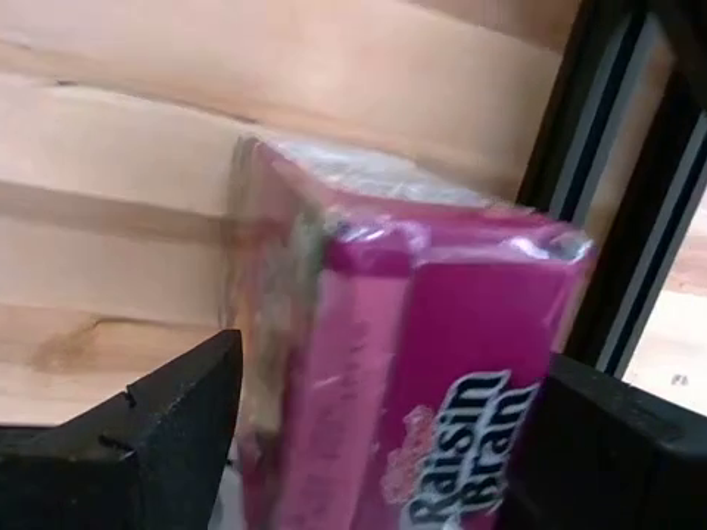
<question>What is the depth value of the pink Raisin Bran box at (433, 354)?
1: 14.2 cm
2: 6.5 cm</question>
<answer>2</answer>
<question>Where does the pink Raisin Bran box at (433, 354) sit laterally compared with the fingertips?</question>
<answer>Right by 0.5 cm.</answer>
